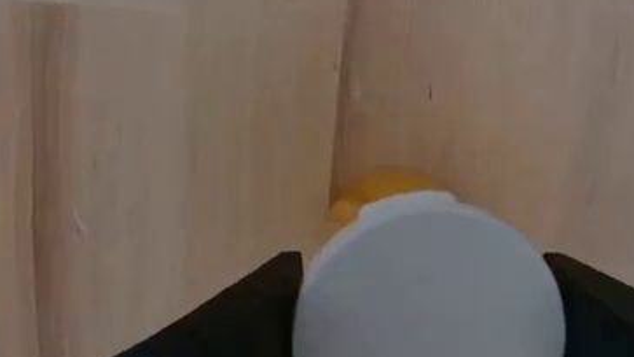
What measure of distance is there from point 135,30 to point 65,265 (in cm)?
6.6

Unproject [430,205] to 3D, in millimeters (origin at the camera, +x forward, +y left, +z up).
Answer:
(87, -18, -4)

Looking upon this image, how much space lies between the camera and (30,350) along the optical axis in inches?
6.54

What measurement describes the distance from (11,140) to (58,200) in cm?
1.9

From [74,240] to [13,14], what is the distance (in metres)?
0.060

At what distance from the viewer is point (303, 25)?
14.8 centimetres

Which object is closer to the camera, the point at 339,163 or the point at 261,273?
the point at 261,273

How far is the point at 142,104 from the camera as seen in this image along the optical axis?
154 mm

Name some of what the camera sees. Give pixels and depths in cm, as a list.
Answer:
- white-capped amber bottle (427, 324): 8.8 cm

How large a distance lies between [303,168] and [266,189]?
11 mm

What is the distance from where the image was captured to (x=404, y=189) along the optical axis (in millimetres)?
148

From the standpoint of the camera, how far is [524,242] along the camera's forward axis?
8.5cm

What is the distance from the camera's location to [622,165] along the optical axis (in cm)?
14.8

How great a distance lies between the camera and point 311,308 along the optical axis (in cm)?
8.9

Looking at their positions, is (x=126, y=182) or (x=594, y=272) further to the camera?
(x=126, y=182)

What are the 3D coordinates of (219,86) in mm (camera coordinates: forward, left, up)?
(152, 25, 24)

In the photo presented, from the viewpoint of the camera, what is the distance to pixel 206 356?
2.64 inches
